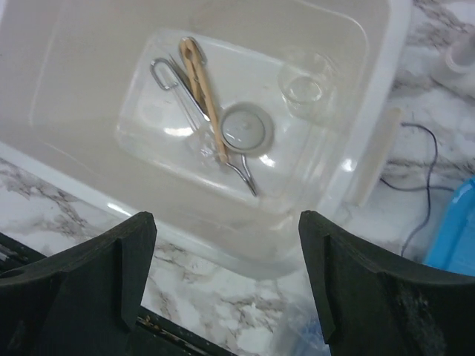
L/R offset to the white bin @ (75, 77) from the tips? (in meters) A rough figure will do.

Left: 0.19 meters

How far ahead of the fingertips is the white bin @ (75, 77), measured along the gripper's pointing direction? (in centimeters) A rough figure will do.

24 centimeters

